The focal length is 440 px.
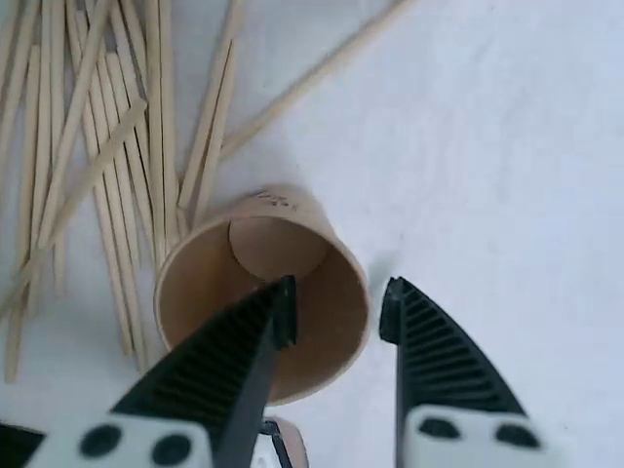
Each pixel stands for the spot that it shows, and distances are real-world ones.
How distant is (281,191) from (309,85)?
5.2 centimetres

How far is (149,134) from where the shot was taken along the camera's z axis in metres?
0.218

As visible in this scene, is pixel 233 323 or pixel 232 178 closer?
pixel 233 323

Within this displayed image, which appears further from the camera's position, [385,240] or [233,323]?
[385,240]

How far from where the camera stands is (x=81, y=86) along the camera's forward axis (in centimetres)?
20.5

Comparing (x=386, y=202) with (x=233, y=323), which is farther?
(x=386, y=202)

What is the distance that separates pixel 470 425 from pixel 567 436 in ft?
0.841

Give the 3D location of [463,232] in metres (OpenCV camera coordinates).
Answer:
(0.076, -0.001, 0.234)

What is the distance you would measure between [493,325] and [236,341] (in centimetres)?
18.8

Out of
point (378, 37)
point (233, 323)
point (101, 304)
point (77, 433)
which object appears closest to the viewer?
point (77, 433)

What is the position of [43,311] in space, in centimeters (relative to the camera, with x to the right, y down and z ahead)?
(-15.3, 4.2, 24.3)

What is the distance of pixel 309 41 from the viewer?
8.05 inches

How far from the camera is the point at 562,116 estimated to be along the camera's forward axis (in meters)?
0.216

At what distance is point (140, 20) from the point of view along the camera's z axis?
0.655ft

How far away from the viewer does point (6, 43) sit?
0.200m

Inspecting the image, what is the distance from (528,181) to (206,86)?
16.8 centimetres

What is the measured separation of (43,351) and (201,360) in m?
0.204

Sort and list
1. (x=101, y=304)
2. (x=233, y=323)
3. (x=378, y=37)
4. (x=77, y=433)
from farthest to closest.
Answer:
(x=101, y=304) > (x=378, y=37) > (x=233, y=323) > (x=77, y=433)

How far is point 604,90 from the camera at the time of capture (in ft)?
0.698

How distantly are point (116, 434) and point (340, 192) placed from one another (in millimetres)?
169

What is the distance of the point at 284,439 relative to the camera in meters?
0.265

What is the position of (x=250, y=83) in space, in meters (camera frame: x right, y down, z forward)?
(-0.034, -0.072, 0.209)

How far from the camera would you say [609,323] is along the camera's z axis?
0.252 m
